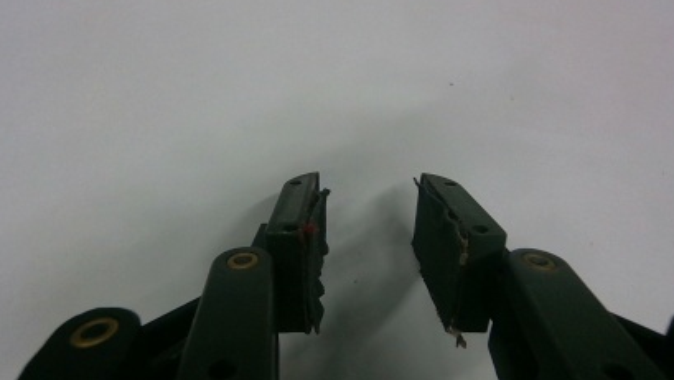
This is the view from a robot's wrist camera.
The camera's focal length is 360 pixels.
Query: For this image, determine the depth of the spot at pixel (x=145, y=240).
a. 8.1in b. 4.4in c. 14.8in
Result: b.
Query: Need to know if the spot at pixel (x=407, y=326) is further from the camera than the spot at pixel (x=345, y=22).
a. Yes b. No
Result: b.
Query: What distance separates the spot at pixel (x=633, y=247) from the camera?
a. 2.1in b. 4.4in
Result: b.
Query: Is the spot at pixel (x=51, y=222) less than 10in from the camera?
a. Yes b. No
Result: a.
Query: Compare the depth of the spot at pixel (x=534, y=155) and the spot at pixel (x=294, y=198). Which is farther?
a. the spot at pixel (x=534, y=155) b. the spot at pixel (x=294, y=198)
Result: a.
